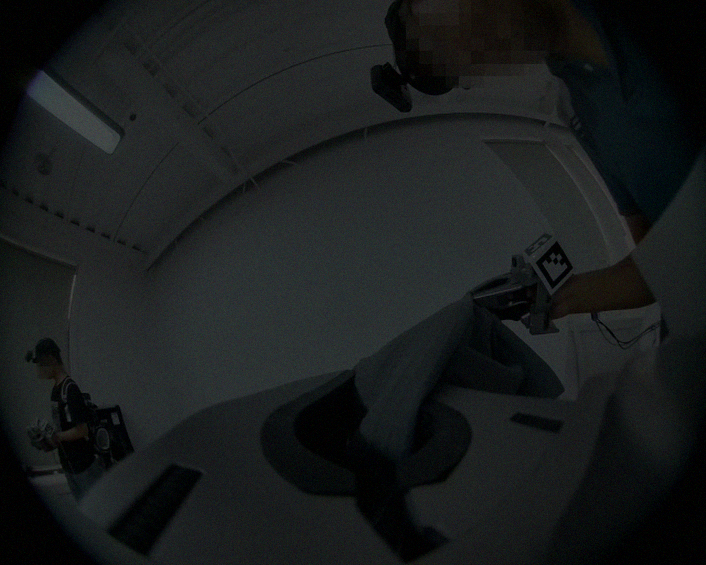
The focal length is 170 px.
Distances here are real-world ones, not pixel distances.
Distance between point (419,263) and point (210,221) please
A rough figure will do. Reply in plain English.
The distance of point (419,263) from point (210,221) is about 181 centimetres.
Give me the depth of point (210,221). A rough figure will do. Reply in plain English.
In camera coordinates, point (210,221) has a depth of 122 centimetres.
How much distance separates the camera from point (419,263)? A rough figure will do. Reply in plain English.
The distance between the lens and point (419,263) is 83 centimetres.
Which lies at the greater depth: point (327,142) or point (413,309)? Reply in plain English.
Of point (327,142) and point (413,309), the one sitting further away is point (327,142).
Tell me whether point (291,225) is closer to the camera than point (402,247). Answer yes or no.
No.
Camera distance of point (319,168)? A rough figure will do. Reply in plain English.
From where the picture was taken, point (319,168) is about 108 centimetres away.
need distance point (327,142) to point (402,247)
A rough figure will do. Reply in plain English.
The distance separating point (327,142) and point (402,247) is roughly 113 centimetres.
